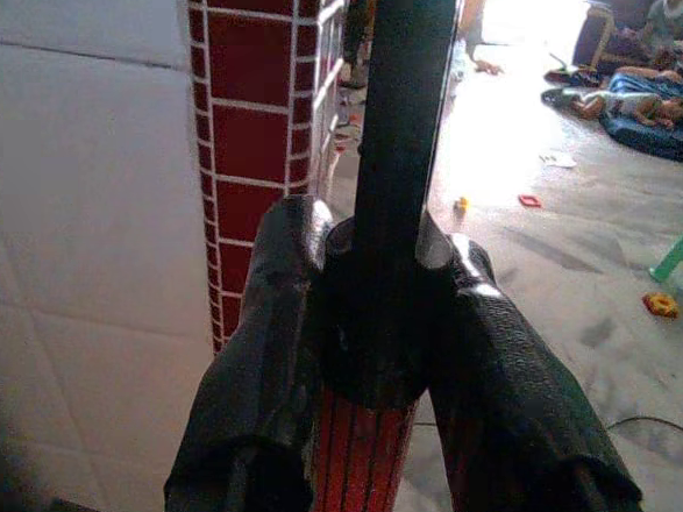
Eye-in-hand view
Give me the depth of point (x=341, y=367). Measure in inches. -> The depth is 3.2 inches.
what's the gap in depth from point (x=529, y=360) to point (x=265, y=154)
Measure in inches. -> The gap is 9.2 inches.
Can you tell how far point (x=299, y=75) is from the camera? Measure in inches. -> 10.5 inches or so.
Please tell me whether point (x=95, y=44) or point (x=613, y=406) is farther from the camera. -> Point (x=613, y=406) is the more distant one.
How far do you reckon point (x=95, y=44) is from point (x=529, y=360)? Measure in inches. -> 12.1 inches or so.
